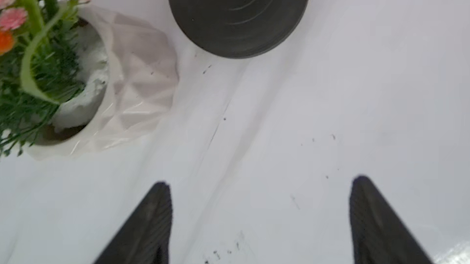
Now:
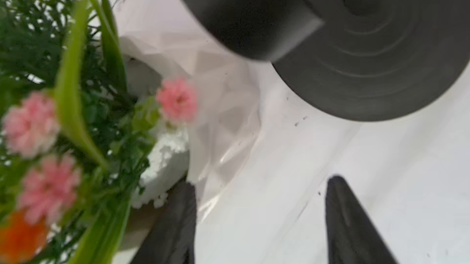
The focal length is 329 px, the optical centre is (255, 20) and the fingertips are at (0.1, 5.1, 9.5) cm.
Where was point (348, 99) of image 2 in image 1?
[234, 42]
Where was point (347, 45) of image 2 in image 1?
[229, 4]
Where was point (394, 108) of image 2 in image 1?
[265, 42]
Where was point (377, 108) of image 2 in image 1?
[254, 45]
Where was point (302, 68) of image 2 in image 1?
[201, 27]
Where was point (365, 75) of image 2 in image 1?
[242, 21]
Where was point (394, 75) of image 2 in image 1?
[260, 18]
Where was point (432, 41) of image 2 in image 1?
out of view
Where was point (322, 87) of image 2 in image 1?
[216, 38]
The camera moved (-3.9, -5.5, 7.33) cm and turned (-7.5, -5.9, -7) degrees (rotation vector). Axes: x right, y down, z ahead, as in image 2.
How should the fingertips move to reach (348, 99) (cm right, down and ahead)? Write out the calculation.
Same point in image 1: (234, 42)
Lens distortion: small
With the camera's turn undone = (234, 42) rotated by (7.5, 5.9, 7) degrees = (268, -2)
Disparity in y = -2 - 99 = -101 px
Pixels from centre = -2 - 20 = -22 px
Depth = (focal length * move down - pixels from centre * move ahead) / disparity = (329 * (-5.5) - (-22) * 7.33) / (-101) = (-1809.5 - (-161.26)) / (-101) = -1648.24 / (-101) = 16.3 cm
Right of the camera: about 4.6 cm
Down from the camera: about 3.7 cm
From the fingertips = (right, down, depth) - fingertips = (4.6, 3.7, 16.3) - (0.1, 5.1, 9.5) = (4.5, -1.4, 6.8) cm
Between the fingers? no
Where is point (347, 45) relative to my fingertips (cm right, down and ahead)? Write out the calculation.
Same point in image 1: (229, 4)
Lens distortion: small
With the camera's turn undone = (229, 4) rotated by (7.5, 5.9, 7) degrees = (268, -41)
Disparity in y = -41 - 45 = -86 px
Pixels from centre = -41 - 20 = -61 px
Depth = (focal length * move down - pixels from centre * move ahead) / disparity = (329 * (-5.5) - (-61) * 7.33) / (-86) = (-1809.5 - (-447.13)) / (-86) = -1362.37 / (-86) = 15.8 cm
Right of the camera = (x - centre x) * depth / focal length = (347 - 255) * 15.8 / 329 = 4.4 cm
Down from the camera = (y - centre y) * depth / focal length = (45 - 20) * 15.8 / 329 = 1.2 cm
From the fingertips = (right, down, depth) - fingertips = (4.4, 1.2, 15.8) - (0.1, 5.1, 9.5) = (4.3, -3.9, 6.3) cm
Between the fingers? no
